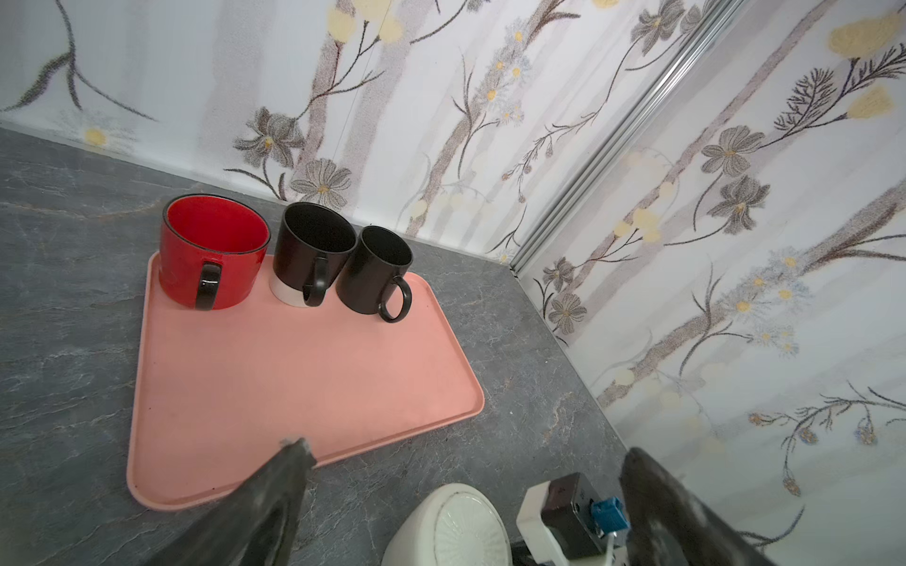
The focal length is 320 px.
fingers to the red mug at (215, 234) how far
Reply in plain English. The gap is 401 mm.
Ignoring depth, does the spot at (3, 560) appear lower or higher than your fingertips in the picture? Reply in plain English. The spot at (3, 560) is lower in the picture.
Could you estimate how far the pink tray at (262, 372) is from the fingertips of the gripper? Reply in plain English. Estimated at 320 mm.
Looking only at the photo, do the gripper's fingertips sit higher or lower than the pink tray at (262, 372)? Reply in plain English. The gripper's fingertips are lower in the photo.
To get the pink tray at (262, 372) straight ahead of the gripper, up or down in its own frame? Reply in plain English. Move down.
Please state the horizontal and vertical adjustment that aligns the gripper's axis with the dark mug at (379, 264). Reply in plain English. Move 108 mm to the left and 85 mm down.
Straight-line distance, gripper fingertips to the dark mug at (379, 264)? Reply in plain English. The gap is 355 mm.
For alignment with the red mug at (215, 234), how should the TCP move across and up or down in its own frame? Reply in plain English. To line the gripper up with the red mug at (215, 234) in its own frame, it should move 279 mm to the left and 30 mm down.
